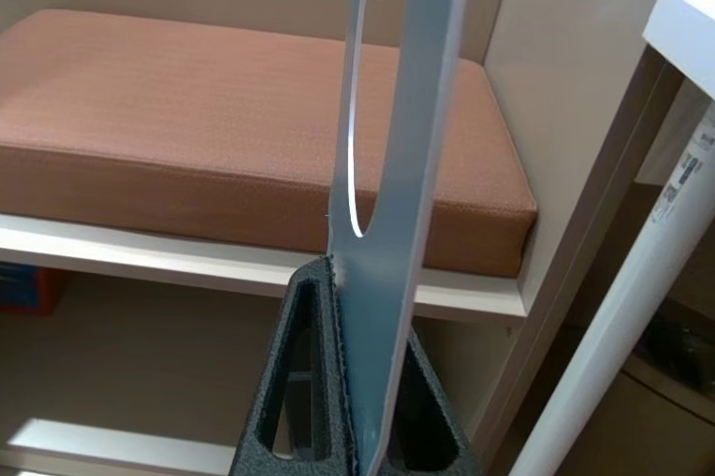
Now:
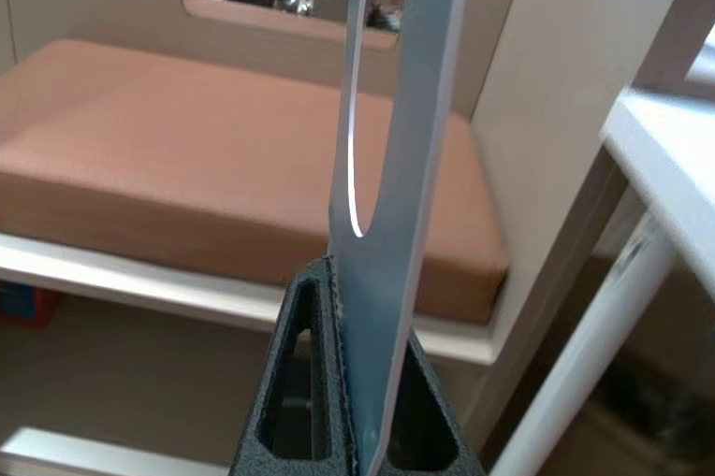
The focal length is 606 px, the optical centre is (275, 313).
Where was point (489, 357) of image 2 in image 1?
[521, 310]
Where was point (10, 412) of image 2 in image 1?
[19, 404]
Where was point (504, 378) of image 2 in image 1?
[538, 334]
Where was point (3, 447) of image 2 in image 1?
[13, 440]
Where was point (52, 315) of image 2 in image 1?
[56, 302]
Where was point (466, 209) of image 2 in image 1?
[487, 154]
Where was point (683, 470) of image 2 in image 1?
out of view
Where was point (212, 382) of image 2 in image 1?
[226, 362]
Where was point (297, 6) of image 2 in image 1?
out of view
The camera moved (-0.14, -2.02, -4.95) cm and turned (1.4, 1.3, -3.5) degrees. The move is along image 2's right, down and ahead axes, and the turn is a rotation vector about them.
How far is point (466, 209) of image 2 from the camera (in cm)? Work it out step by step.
Match in image 1: (487, 154)
Lens distortion: small
Corrected for the turn = (487, 154) rotated by (-1.4, -1.3, 3.5) degrees = (479, 183)
Parallax in y = 183 - 209 = -26 px
Pixels from centre = 183 - 313 = -130 px
Depth = (focal length * move down - pixels from centre * move ahead) / parallax = (606 * (-2.02) - (-130) * (-4.95)) / (-26) = (-1224.12 - 643.5) / (-26) = -1867.62 / (-26) = 71.8 cm
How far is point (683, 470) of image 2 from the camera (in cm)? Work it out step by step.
Match in image 1: out of view, so can't triangulate
Depth by eye ~ 77.9 cm
